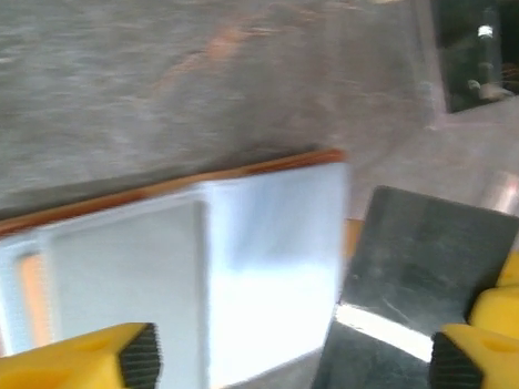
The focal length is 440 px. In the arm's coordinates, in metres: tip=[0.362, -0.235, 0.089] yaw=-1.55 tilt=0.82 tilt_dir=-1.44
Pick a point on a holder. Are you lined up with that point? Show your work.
Holder: pixel (161, 275)
Where the gripper would land, going straight down: (133, 236)
Error right in the picture ≈ 0.008 m
Error up in the picture ≈ -0.017 m
Picture right, in the arm's axes = (cos(yaw), sin(yaw)) = (cos(-1.55), sin(-1.55)) = (0.021, -1.000)
Picture up, in the arm's axes = (-sin(yaw), cos(yaw)) = (1.000, 0.021)
Move = error right × picture right + error up × picture up = 0.008 × (0.021, -1.000) + (-0.017) × (1.000, 0.021) = (-0.017, -0.008) m
New position = tip + move = (0.362, -0.235) + (-0.017, -0.008) = (0.345, -0.243) m
Distance to move = √((-0.017)² + (-0.008)²) = 0.019 m
Lined up (within 0.02 m)? 0.019 < 0.02, so yes
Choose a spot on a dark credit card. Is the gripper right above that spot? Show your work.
Dark credit card: pixel (416, 297)
Where the gripper would land, going straight down: (133, 236)
Error right in the picture ≈ 0.064 m
Error up in the picture ≈ -0.024 m
Picture right, in the arm's axes = (cos(yaw), sin(yaw)) = (cos(-1.55), sin(-1.55)) = (0.021, -1.000)
Picture up, in the arm's axes = (-sin(yaw), cos(yaw)) = (1.000, 0.021)
Move = error right × picture right + error up × picture up = 0.064 × (0.021, -1.000) + (-0.024) × (1.000, 0.021) = (-0.023, -0.065) m
New position = tip + move = (0.362, -0.235) + (-0.023, -0.065) = (0.339, -0.300) m
Distance to move = √((-0.023)² + (-0.065)²) = 0.069 m
Lined up (within 0.02 m)? 0.069 ≥ 0.02, so no
